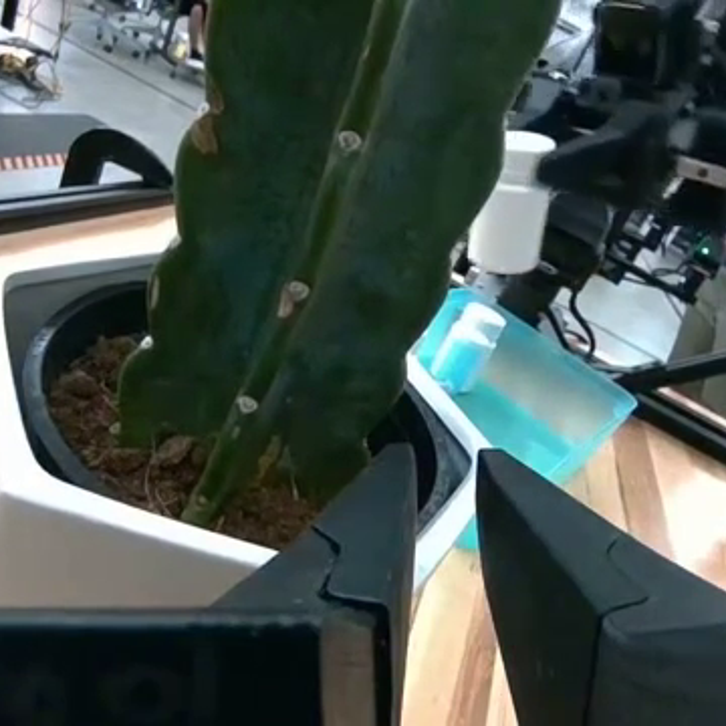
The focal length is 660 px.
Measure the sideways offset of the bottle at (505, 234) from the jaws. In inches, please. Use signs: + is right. 2.0
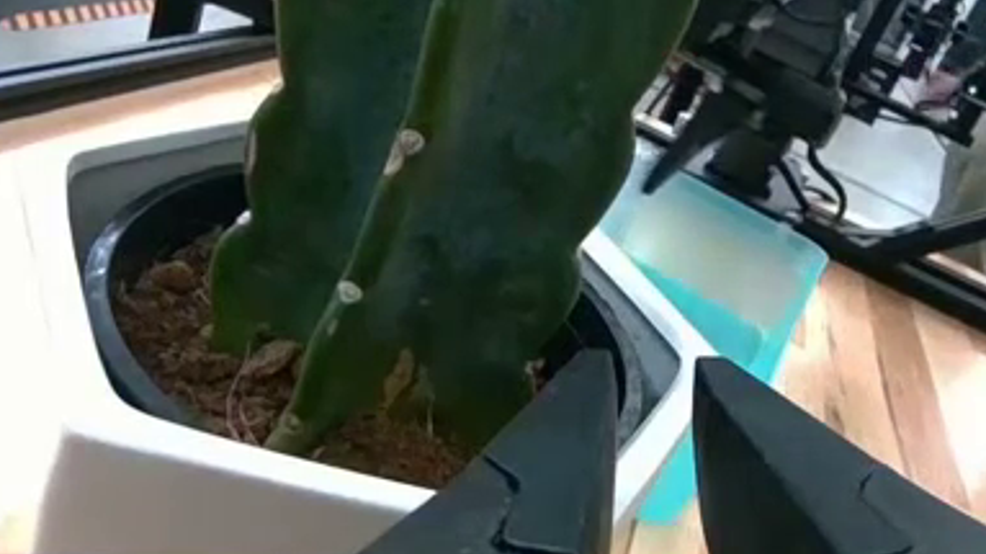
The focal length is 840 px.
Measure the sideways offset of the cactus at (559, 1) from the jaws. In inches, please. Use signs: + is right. -0.6
